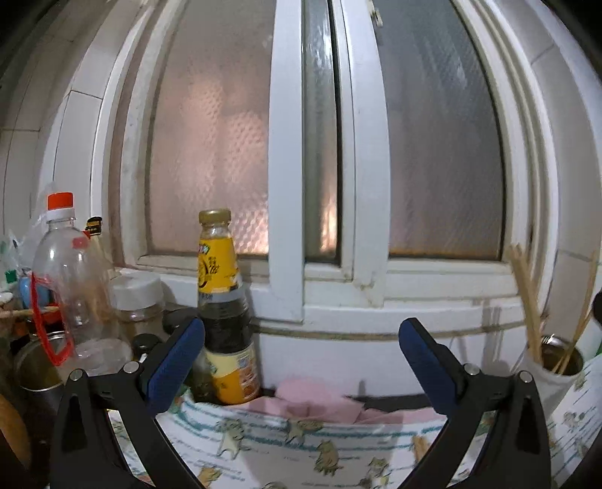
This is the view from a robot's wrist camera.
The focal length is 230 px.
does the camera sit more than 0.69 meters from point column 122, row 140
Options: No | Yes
No
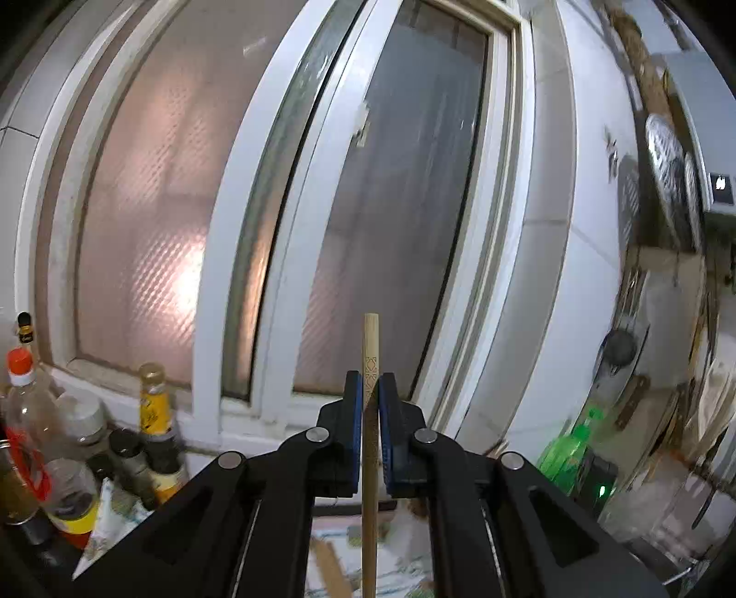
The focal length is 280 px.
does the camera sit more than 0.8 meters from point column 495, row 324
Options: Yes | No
No
